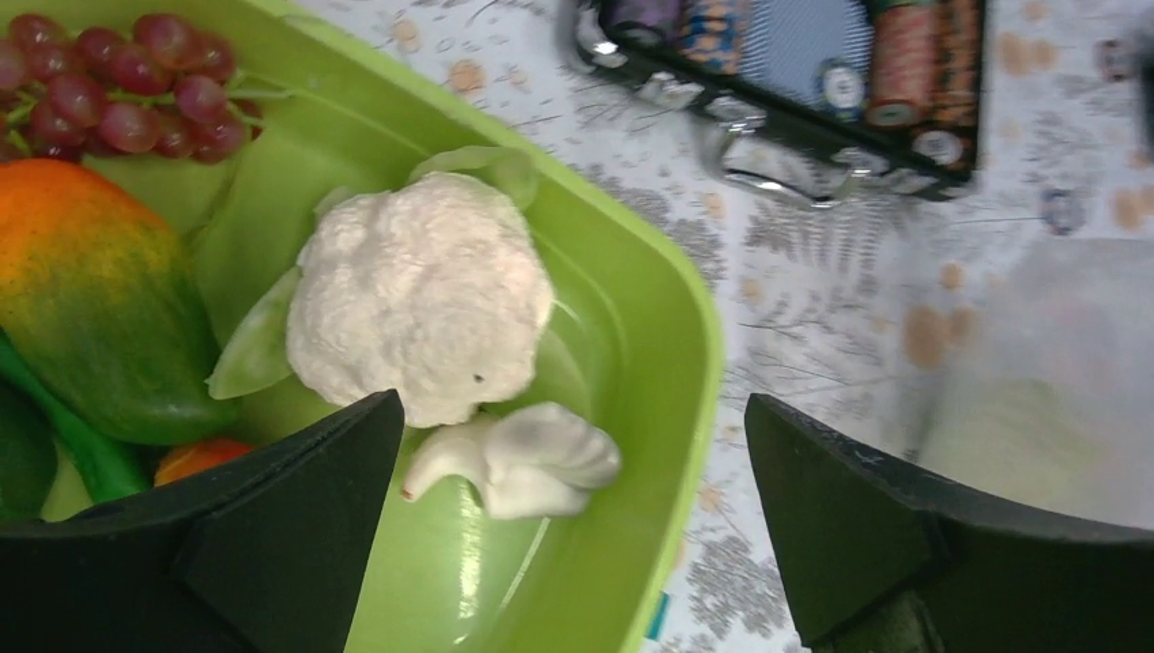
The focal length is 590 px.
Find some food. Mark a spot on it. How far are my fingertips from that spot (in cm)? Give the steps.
Where the fingertips would meet: pixel (571, 406), depth ≈ 14.9 cm
Food: pixel (106, 327), depth ≈ 20.8 cm
Forward = object depth − fingertip depth = 20.8 − 14.9 = 5.9 cm
Right of the fingertips ≈ -16.8 cm
Down from the fingertips ≈ -2.1 cm
Distance = √(forward² + right² + down²) = √(5.9² + (-16.8)² + (-2.1)²) = 17.9 cm
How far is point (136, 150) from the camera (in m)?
0.23
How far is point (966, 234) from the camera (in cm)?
44.6
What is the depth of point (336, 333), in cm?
21.8
